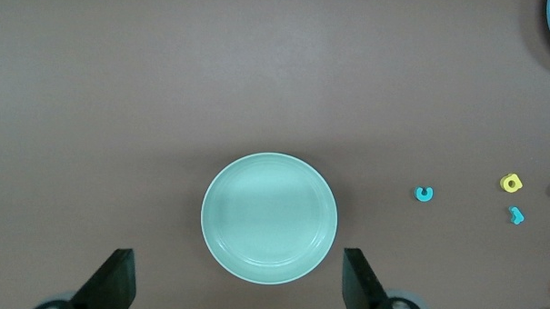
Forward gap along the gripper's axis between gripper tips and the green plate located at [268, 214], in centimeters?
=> Estimated 35.6 centimeters.
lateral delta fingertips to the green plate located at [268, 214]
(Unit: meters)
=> 0.020 meters to the right, approximately.
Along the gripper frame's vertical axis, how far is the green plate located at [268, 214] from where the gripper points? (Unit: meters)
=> The gripper should go 0.107 meters down.
